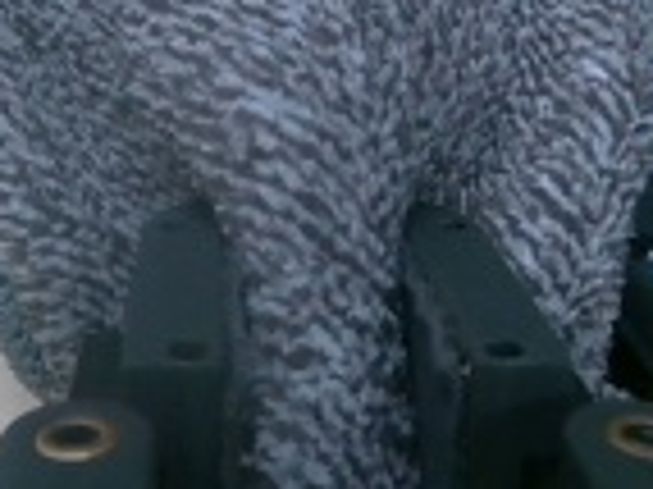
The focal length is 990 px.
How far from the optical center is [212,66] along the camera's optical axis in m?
0.094

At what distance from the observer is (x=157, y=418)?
0.074 metres

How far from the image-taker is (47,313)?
0.317ft

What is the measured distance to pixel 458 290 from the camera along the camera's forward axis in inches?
3.35

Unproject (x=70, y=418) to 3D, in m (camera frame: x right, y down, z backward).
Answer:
(-0.019, 0.013, -0.071)

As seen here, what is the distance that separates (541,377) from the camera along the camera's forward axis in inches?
3.01

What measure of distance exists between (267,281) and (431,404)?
0.018 metres

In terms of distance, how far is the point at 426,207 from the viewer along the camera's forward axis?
97mm

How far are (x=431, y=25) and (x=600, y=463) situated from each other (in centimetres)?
4.8

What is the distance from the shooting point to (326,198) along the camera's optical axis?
91 mm

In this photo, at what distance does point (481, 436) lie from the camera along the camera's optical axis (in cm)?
7.7

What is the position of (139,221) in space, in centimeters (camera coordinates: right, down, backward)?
(-1.9, -0.2, -9.7)

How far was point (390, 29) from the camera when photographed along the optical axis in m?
0.097

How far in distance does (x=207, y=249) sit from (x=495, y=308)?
2.5 cm

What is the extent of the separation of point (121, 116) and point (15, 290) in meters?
0.020

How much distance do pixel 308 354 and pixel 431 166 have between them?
0.023 metres

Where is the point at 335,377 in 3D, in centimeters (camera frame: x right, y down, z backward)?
(0.0, 1.1, -8.6)
